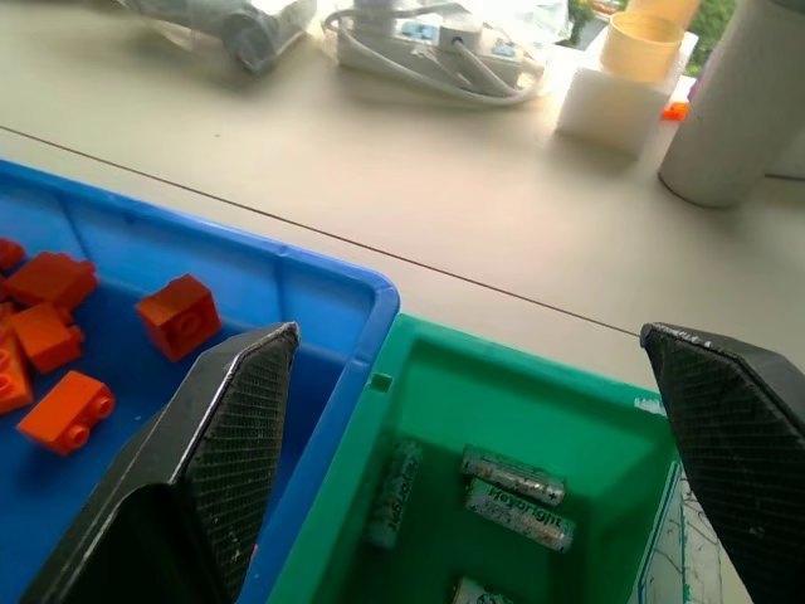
> The battery @ 487,500 width? In mm, please. Roughly is fine. Answer in JSON.
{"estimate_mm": 13}
> wondering how long the battery @ 487,500 is
In mm, please. Roughly is fine. Answer in JSON.
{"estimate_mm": 44}
> Distance of the orange brick @ 79,402 from the lens? In mm, please. Roughly is fine. Answer in JSON.
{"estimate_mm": 215}
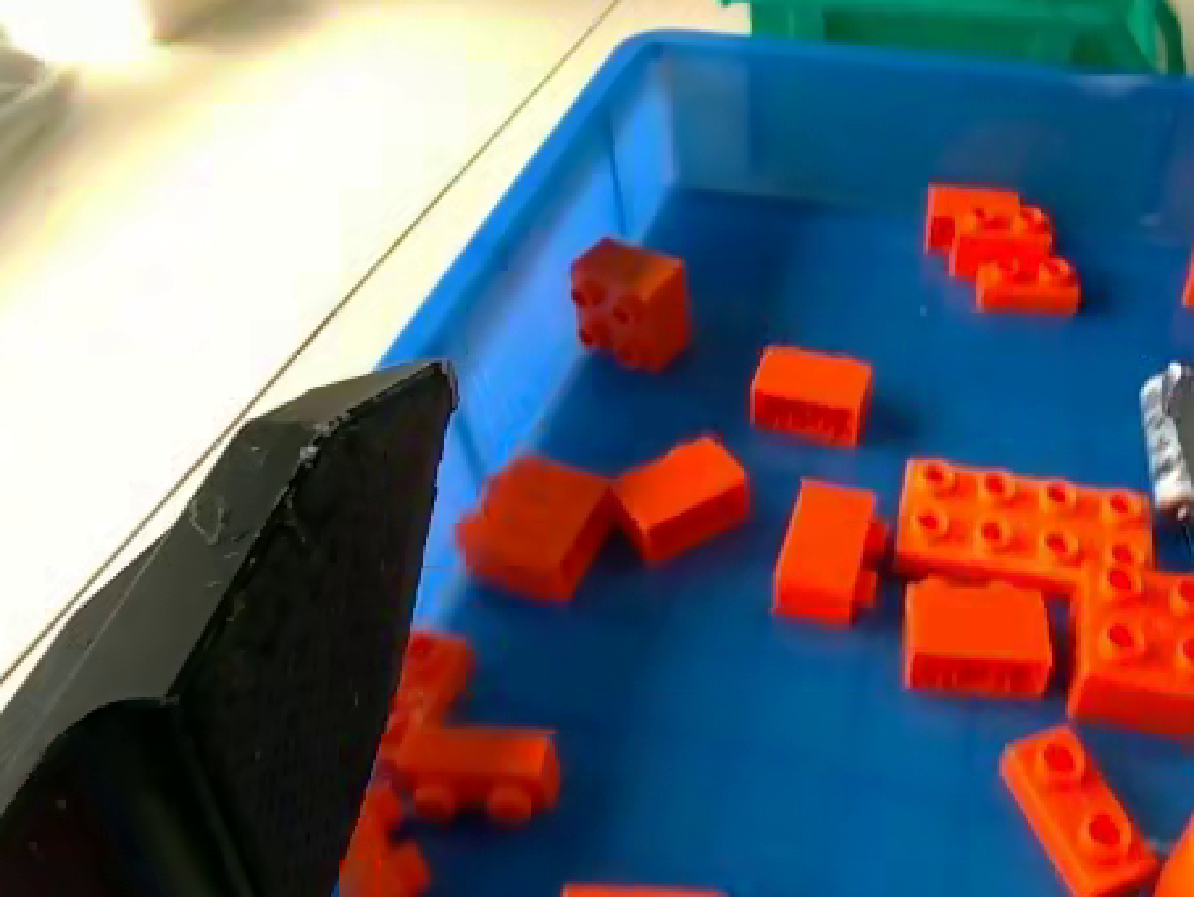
> The orange brick @ 977,640 width? In mm, please. Roughly is fine. Answer in JSON.
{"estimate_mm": 30}
> Distance of the orange brick @ 977,640 from the lens? In mm, please. Roughly is fine. Answer in JSON.
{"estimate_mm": 215}
